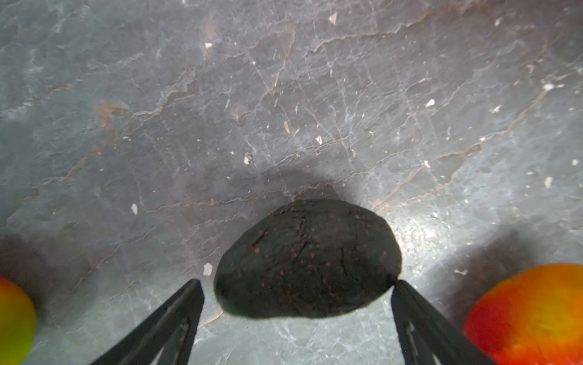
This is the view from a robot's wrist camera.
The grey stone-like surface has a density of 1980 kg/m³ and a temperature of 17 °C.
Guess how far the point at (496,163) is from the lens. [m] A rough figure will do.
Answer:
About 0.13 meters.
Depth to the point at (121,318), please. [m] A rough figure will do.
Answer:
About 0.14 meters.
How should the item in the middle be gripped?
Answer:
Gently, around its sides, without squeezing hard.
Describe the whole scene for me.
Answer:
A dark, rough-skinned oval object that looks like an avocado rests on a grey, stone-like surface with pale veins and specks. Parts of two colourful, rounded, fruit-like objects show at the left and right edges. Two dark gripper fingers reach in from the bottom.
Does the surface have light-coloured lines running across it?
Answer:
Yes, thin pale lines run across the surface.
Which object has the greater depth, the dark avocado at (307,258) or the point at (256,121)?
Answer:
The point at (256,121) is deeper.
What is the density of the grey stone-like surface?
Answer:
1980 kg/m³
